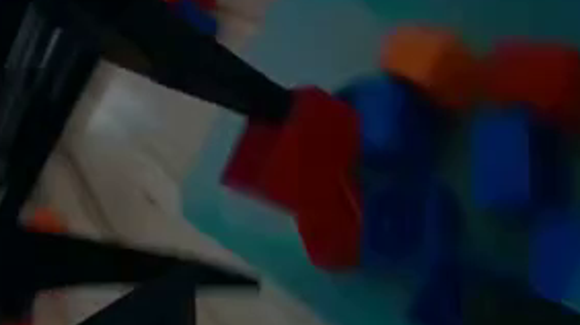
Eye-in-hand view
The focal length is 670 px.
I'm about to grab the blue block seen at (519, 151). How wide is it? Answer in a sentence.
The true width of the blue block seen at (519, 151) is 0.033m.
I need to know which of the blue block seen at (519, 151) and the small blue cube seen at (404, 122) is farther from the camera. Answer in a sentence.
Between the blue block seen at (519, 151) and the small blue cube seen at (404, 122), the object deeper in the scene is the small blue cube.
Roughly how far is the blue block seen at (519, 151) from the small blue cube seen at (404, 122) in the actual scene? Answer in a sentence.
As the crow flies, the blue block seen at (519, 151) to the small blue cube seen at (404, 122) is 0.058m.
